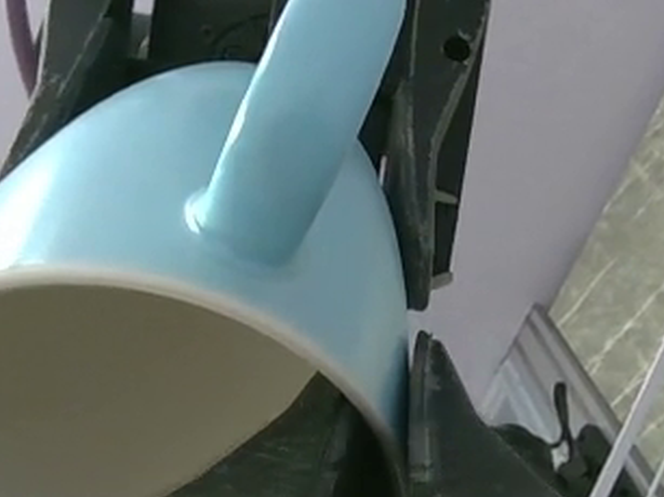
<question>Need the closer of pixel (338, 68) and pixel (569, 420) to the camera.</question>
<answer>pixel (338, 68)</answer>
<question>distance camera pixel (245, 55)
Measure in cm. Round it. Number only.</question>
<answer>25</answer>
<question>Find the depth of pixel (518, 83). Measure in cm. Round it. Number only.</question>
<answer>79</answer>
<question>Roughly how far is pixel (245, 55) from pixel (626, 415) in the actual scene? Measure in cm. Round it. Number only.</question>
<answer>55</answer>
